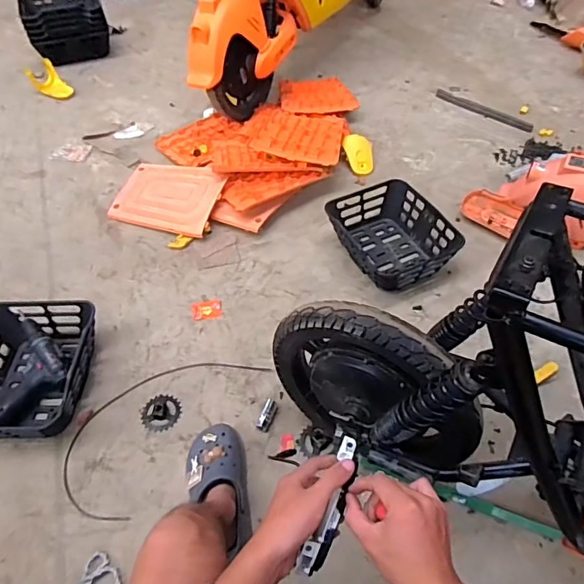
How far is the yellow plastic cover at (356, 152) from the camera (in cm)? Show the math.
Edge pixels: (357, 134), (357, 176)
Physical span ~ 14.1 cm
Span in pixels = 176 - 134 = 42 px
Focal length ~ 480 px
Distance from the camera = focal length * physical span / span in pixels = 480 * 14.1 / 42 = 161.1 cm
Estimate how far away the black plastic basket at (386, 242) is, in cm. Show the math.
Edge pixels: (348, 193), (432, 277)
Physical span ~ 32.9 cm
Span in pixels = sqrt((432 - 348)**2 + (277 - 193)**2) = 119 px
Distance from the camera = focal length * physical span / span in pixels = 480 * 32.9 / 119 = 132.7 cm
